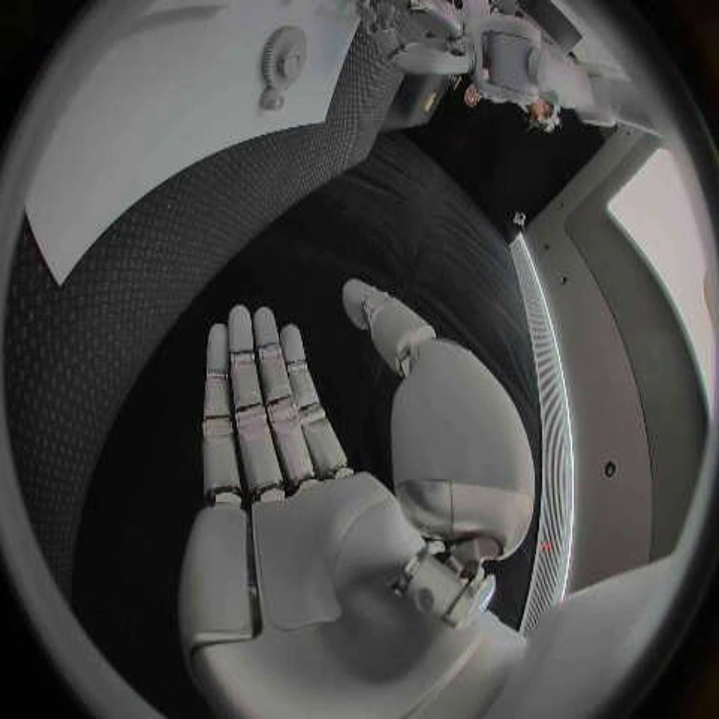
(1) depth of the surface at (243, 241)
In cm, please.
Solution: Somewhere near 27.4 cm.
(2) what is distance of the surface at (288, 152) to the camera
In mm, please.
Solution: It's about 238 mm away.
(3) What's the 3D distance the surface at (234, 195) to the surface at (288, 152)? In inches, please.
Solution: Roughly 4.5 in.
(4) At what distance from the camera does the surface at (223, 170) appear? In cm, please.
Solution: Its depth is about 15.3 cm.
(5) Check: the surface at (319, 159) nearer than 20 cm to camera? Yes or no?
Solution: No
